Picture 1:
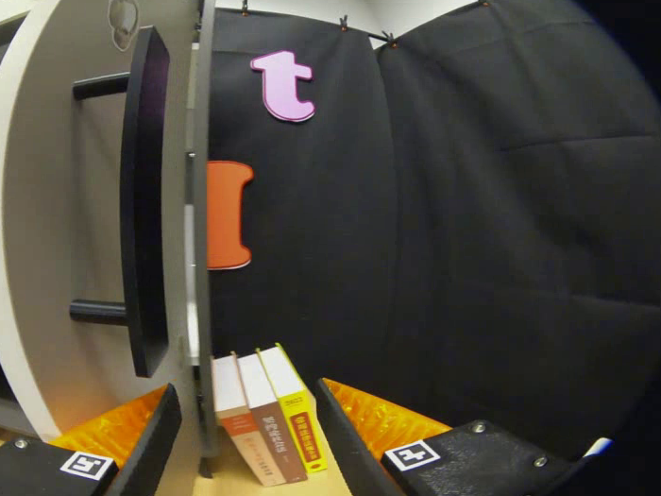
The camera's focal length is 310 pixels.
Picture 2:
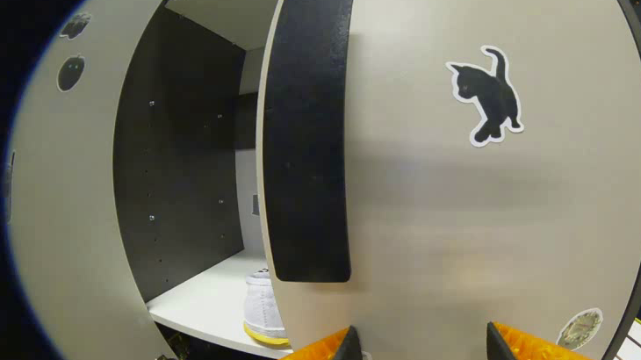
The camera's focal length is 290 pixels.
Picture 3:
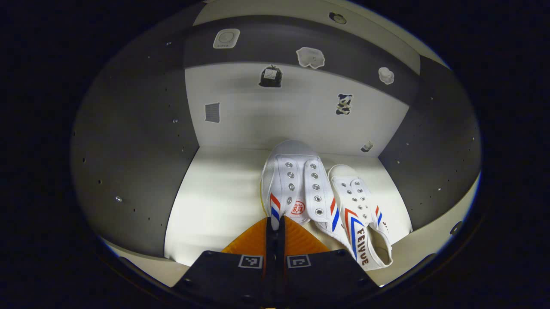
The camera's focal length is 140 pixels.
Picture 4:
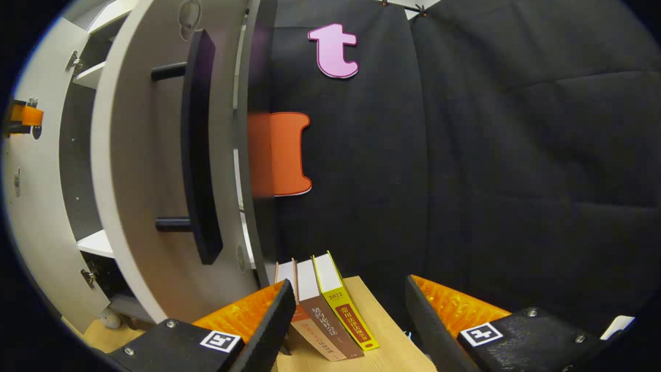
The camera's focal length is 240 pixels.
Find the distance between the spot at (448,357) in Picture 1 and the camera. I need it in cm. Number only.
70.4

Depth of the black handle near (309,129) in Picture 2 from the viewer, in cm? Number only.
11.1

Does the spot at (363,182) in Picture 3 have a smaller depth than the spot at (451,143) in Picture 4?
Yes.

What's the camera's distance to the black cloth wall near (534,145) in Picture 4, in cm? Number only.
41.9

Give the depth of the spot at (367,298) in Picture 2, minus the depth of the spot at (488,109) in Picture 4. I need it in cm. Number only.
-39.9

